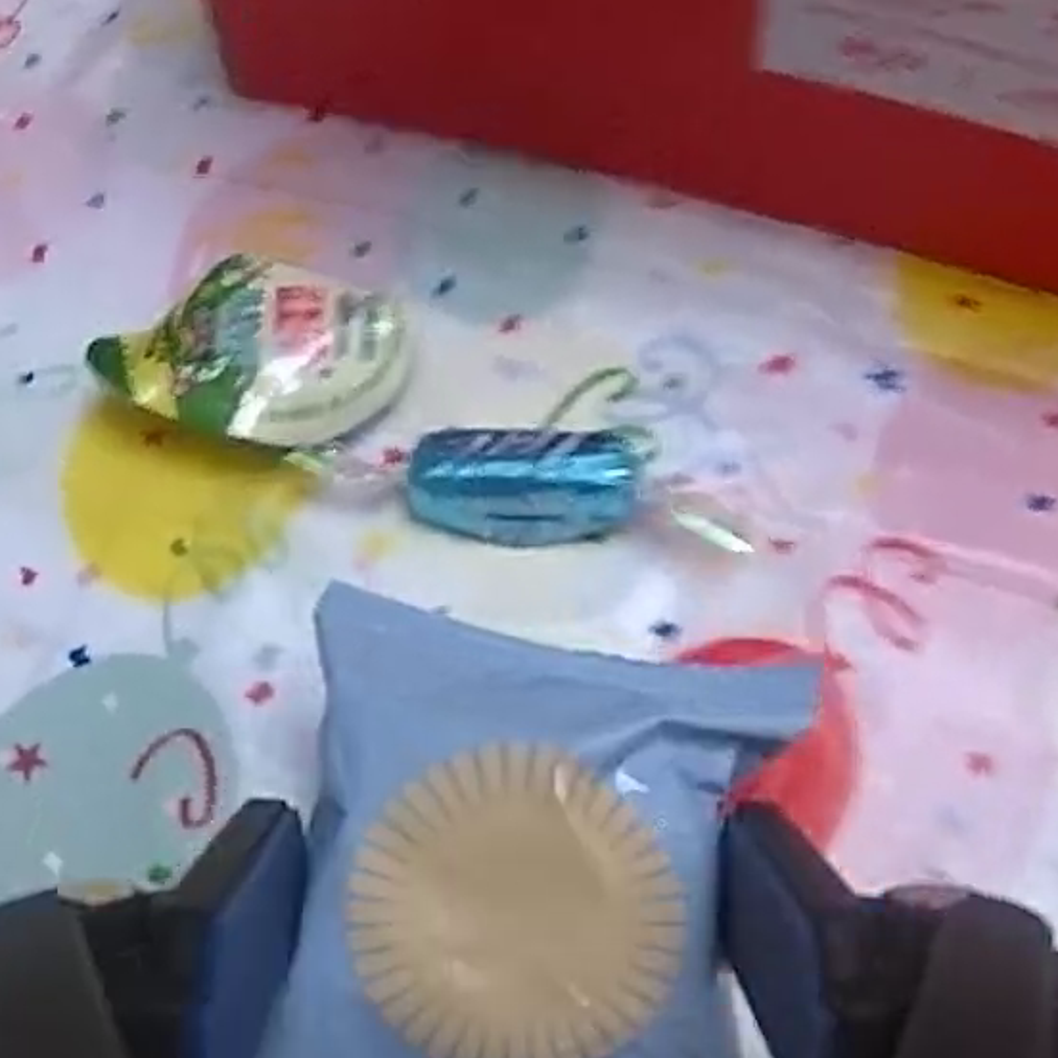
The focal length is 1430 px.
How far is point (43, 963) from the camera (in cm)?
8.5
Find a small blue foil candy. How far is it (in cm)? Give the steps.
Location: (501, 487)
Edges: (405, 487), (639, 487)
Apparent size = 639 - 405 = 234 px
Real size ~ 3.5 cm
Depth = focal length * real size / apparent size = 1430 * 3.5 / 234 = 21.4 cm
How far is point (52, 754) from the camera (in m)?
0.201
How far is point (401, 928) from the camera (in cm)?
12.9
